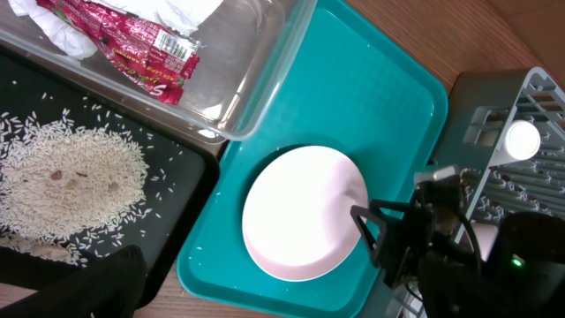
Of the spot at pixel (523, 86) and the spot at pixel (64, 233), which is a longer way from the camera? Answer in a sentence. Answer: The spot at pixel (523, 86) is deeper.
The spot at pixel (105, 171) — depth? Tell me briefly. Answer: About 11.9 inches from the camera.
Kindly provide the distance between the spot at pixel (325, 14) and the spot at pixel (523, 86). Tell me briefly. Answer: 11.5 inches or so.
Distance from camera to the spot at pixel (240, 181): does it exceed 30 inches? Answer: no
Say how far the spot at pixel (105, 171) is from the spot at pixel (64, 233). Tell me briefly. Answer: Around 3.0 inches, point to point.
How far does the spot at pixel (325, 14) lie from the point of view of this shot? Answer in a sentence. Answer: The spot at pixel (325, 14) sits about 14.6 inches away.
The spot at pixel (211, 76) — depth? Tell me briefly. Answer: Maybe 12.9 inches.
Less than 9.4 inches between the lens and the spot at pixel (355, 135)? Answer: no
